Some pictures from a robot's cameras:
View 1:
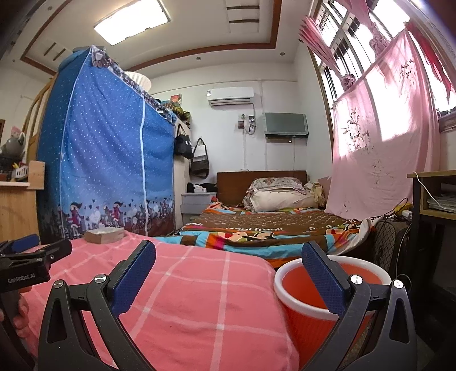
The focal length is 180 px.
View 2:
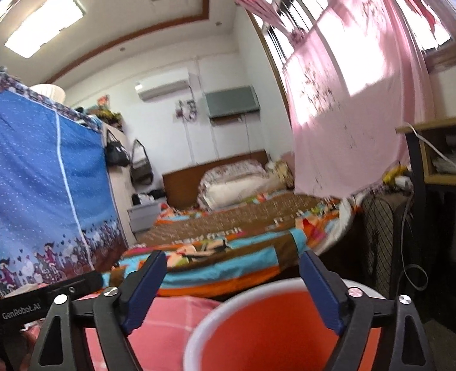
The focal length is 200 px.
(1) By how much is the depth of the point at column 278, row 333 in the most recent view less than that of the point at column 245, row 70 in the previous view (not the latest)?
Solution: 2.51 m.
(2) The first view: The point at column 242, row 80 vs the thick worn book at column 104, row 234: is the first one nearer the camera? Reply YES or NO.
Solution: NO.
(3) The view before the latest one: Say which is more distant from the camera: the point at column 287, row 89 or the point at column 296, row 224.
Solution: The point at column 287, row 89.
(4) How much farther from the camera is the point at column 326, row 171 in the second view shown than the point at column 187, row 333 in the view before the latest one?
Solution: 1.15 m.
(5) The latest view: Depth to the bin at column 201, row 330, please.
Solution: About 0.22 m.
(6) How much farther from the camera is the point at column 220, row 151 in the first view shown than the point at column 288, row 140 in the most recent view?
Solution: 0.89 m.
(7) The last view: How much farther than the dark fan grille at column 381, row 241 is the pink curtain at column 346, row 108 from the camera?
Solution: About 0.47 m.
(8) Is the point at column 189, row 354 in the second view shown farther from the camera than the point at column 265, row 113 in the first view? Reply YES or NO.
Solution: NO.
